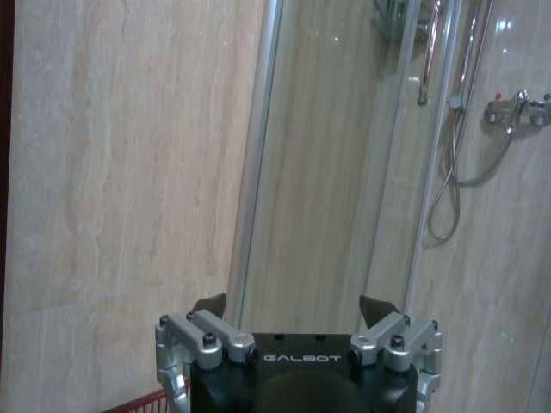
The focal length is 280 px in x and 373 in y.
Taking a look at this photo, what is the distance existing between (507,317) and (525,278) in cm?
12.4

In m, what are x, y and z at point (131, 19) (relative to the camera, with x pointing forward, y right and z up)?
(0.510, -0.266, 0.261)

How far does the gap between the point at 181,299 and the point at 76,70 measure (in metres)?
0.413

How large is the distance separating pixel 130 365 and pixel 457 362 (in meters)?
1.169

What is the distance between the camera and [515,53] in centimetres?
102.6

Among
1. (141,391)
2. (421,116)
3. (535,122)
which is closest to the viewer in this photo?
(421,116)

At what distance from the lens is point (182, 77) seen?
0.596m

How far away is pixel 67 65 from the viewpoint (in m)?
0.455

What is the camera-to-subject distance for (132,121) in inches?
21.20

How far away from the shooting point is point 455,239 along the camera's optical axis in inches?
44.36

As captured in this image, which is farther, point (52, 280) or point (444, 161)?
point (444, 161)

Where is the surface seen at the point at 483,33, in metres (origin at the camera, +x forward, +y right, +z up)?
(1.085, 0.806, 0.516)

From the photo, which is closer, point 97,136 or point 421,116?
point 97,136

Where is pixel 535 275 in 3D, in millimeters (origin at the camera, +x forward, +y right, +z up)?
(972, 906, -173)

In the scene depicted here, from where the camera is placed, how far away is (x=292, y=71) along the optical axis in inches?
29.41

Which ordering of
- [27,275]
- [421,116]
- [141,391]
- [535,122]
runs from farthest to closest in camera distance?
[535,122] → [141,391] → [421,116] → [27,275]

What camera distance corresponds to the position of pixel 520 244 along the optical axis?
3.283ft

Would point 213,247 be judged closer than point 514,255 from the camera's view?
Yes

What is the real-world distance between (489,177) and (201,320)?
48.77 inches

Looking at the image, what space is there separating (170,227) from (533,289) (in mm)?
1206

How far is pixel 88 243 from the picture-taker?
516mm

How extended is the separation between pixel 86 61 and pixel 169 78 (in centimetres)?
14.5

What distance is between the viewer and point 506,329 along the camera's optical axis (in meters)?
1.015
